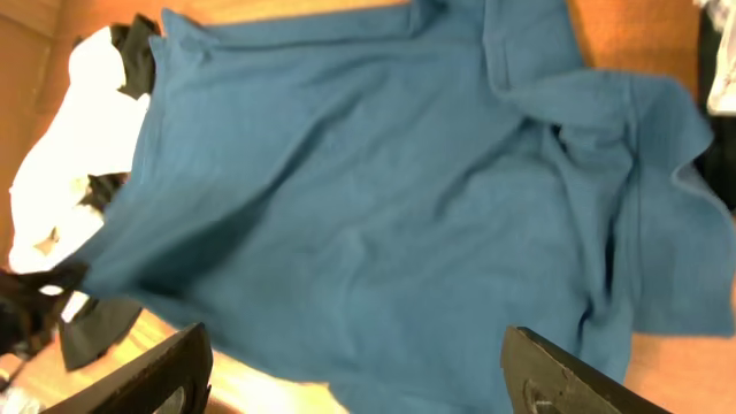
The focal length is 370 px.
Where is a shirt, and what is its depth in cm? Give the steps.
Position in the image: (380, 196)
Edges: (109, 207), (726, 207)
Size in pixels = 726 − 109 = 617 px
Physical size ≈ 72.5 cm
Distance from the camera = focal length × physical size / size in pixels = 370 × 72.5 / 617 = 43.5 cm
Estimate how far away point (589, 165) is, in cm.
32.1
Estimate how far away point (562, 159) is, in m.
0.331
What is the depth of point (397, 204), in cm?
39.6
